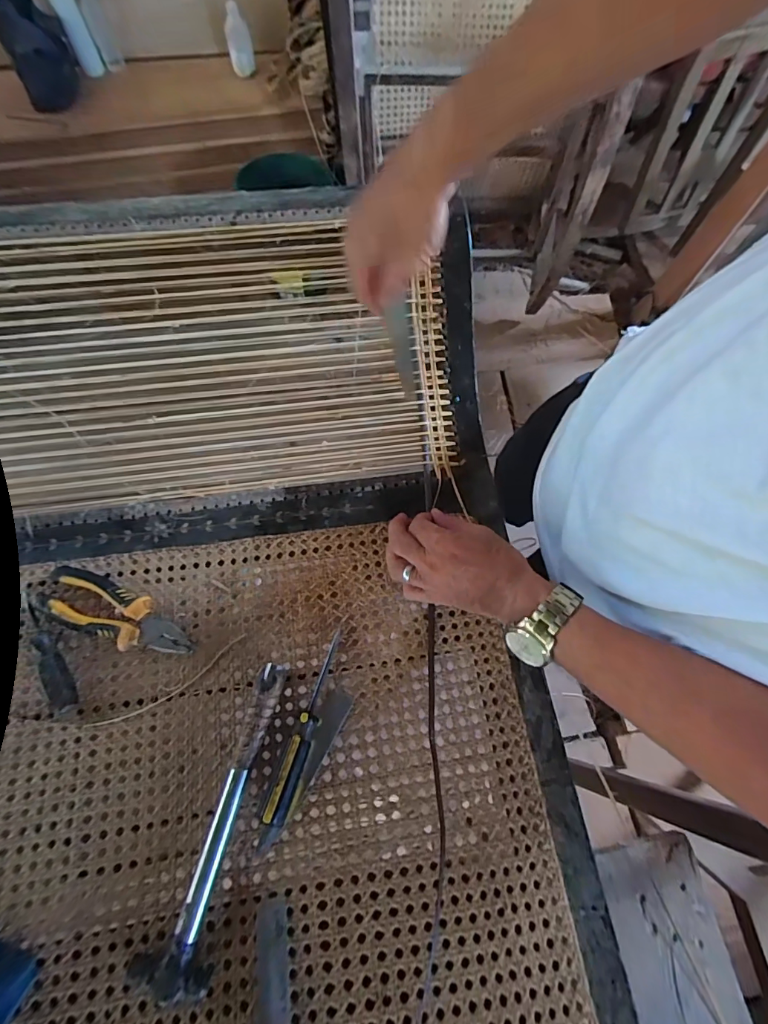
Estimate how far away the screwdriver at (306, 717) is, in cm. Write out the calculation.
Opposite edges: (340, 629), (266, 826)
Physical span parallel to the image plane: about 18.9 cm
Span in the image = sqrt((340 - 266)^2 + (826 - 629)^2) = 210 px
Focal length: about 450 px
Depth = focal length * physical span / span in the image = 450 * 18.9 / 210 = 40.5 cm
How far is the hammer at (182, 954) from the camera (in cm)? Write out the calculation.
Opposite edges: (286, 667), (143, 987)
Physical span parallel to the image plane: about 29.1 cm
Span in the image = sqrt((286 - 143)^2 + (987 - 667)^2) = 350 px
Depth = focal length * physical span / span in the image = 450 * 29.1 / 350 = 37.4 cm
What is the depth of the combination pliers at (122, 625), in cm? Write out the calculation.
Opposite edges: (52, 586), (193, 648)
Physical span parallel to the image plane: about 15.0 cm
Span in the image = sqrt((193 - 52)^2 + (648 - 586)^2) = 154 px
Depth = focal length * physical span / span in the image = 450 * 15.0 / 154 = 43.8 cm
